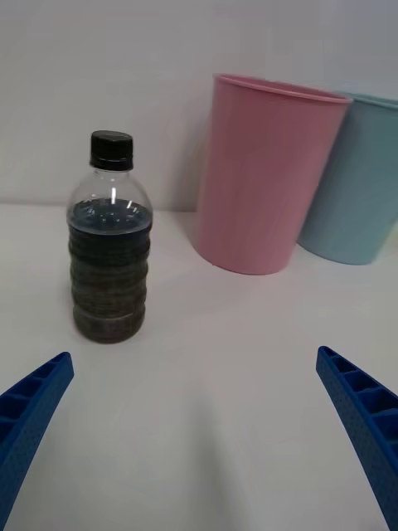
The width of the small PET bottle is 2.5 inches.
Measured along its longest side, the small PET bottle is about 7.1 inches.
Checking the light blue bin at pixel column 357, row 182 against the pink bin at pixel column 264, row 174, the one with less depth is the pink bin.
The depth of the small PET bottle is 9.6 inches.
